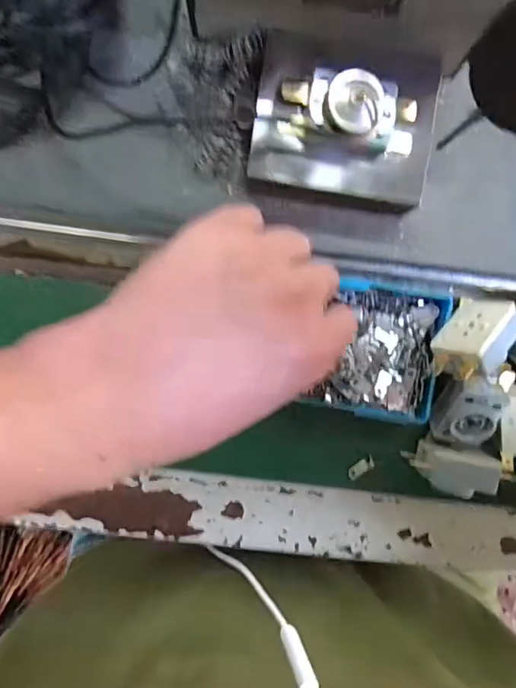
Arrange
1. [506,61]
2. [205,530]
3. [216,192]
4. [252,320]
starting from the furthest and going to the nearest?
1. [205,530]
2. [216,192]
3. [252,320]
4. [506,61]

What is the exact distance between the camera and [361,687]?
0.746 ft

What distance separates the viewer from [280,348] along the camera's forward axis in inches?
7.10

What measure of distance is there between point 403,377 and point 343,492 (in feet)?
0.251

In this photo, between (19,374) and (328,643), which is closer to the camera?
(19,374)

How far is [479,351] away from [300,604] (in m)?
0.167

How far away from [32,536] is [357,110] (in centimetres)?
68.4

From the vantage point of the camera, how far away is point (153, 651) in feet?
0.867

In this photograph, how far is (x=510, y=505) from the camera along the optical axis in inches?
11.21

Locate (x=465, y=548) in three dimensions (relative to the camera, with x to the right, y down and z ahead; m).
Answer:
(0.122, 0.120, 0.285)

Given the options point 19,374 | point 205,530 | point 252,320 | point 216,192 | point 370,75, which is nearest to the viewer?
point 19,374

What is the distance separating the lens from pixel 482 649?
27.3 centimetres

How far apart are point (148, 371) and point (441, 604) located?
0.257 meters

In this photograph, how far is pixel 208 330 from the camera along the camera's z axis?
0.165 metres

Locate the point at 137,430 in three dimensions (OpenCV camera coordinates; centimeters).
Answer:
(-4.0, 2.9, 16.1)

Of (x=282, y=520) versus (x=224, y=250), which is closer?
(x=224, y=250)

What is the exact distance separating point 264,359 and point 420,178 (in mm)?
118

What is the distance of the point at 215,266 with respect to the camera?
6.91 inches

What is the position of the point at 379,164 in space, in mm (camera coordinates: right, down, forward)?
(56, -82, 223)

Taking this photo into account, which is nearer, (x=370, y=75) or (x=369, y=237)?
(x=370, y=75)

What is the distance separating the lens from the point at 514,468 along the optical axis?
27.6 cm

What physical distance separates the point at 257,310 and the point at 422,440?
15.9 cm

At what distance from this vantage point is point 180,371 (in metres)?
0.163
